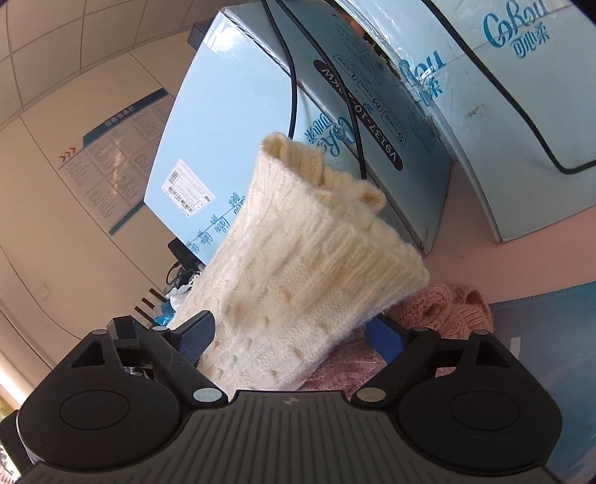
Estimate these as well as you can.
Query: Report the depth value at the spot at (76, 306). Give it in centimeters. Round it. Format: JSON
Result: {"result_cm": 139}
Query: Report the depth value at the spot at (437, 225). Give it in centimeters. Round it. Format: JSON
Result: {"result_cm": 25}
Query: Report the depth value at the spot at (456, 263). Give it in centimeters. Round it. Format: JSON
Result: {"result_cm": 20}
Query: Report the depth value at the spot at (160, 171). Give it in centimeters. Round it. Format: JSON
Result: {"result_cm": 40}
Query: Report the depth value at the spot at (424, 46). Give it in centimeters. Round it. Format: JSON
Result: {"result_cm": 11}
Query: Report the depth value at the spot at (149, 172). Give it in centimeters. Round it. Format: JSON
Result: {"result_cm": 187}
